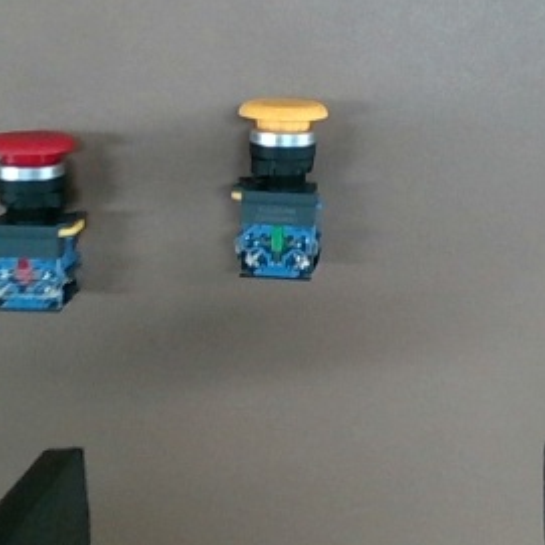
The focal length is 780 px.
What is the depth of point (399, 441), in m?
0.387
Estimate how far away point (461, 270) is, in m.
0.375
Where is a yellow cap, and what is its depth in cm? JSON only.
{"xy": [274, 113], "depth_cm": 33.6}
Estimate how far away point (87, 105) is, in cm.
36.1
